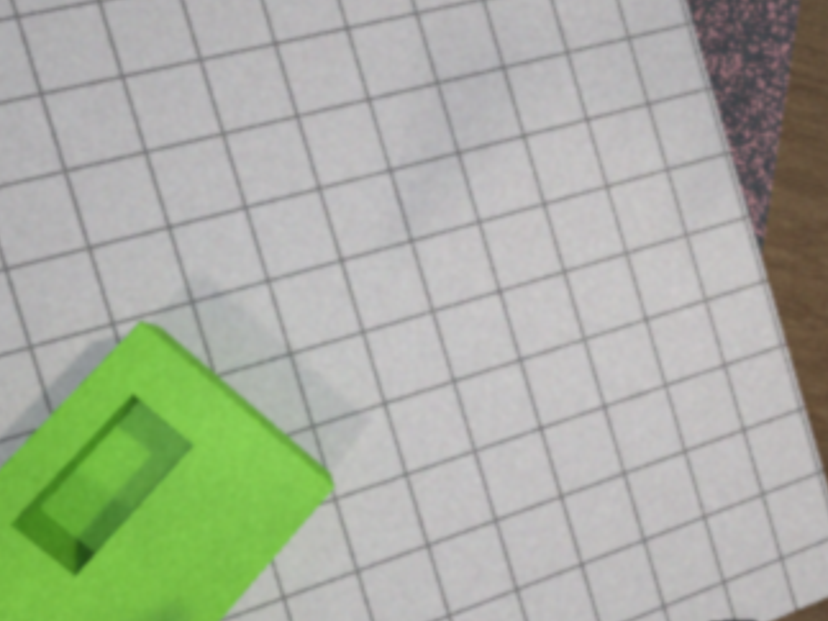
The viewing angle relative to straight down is 12 deg.
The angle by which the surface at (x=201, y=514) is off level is 0 deg.
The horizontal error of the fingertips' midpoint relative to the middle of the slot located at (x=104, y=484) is 7.7 cm.
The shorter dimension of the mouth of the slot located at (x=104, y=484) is 2.6 cm.
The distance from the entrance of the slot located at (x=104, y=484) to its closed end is 2.1 cm.
